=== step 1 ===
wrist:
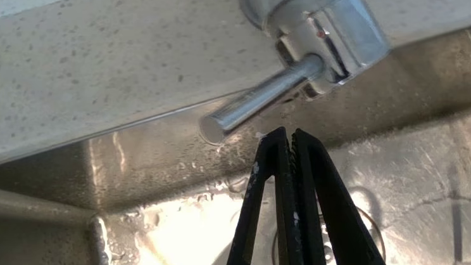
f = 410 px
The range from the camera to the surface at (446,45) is 0.268 meters.
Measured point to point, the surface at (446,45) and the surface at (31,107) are 0.271 meters apart.
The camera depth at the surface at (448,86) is 0.351 meters.
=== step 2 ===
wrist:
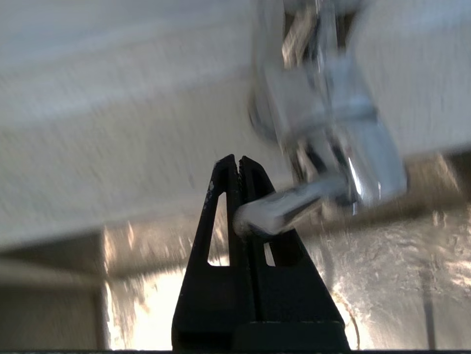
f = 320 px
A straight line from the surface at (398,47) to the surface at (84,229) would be 0.259 meters long.
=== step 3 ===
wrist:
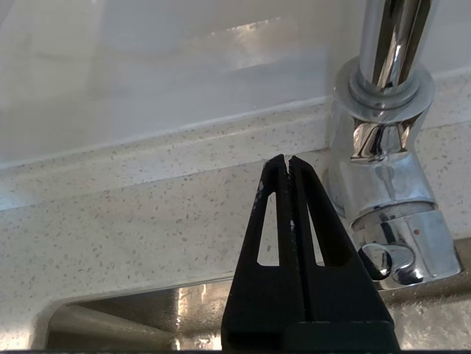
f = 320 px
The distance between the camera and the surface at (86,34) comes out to 0.223 meters.
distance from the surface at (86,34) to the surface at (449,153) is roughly 0.280 meters
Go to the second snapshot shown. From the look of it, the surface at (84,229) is 0.209 meters from the camera.
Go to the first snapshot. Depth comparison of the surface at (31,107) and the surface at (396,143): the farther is the surface at (396,143).
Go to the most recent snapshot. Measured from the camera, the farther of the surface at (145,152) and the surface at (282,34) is the surface at (145,152).
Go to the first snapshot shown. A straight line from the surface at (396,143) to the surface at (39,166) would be 0.345 meters long.
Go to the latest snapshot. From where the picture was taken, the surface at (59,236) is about 0.290 meters away.
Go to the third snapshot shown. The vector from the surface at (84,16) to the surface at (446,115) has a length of 0.277 meters.
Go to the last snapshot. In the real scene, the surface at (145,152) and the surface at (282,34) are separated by 0.146 meters, point to point.
